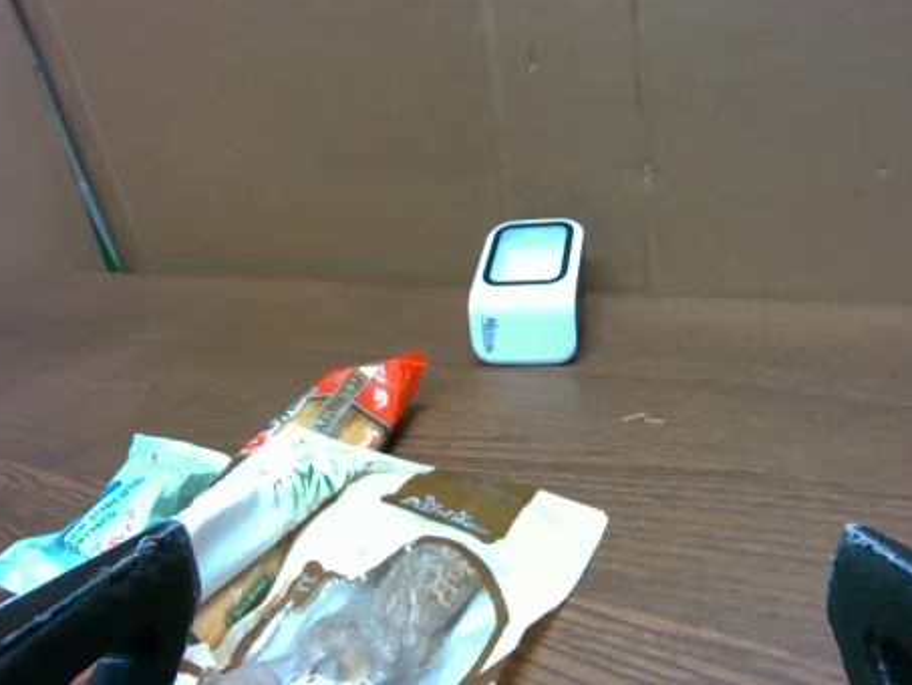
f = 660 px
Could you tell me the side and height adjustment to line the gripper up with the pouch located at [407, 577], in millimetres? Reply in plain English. The lateral and vertical move bringing the gripper in line with the pouch located at [407, 577] is 50 millimetres left and 169 millimetres down.
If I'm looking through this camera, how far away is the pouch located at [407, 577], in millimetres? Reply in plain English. From the lens, the pouch located at [407, 577] is about 310 millimetres away.
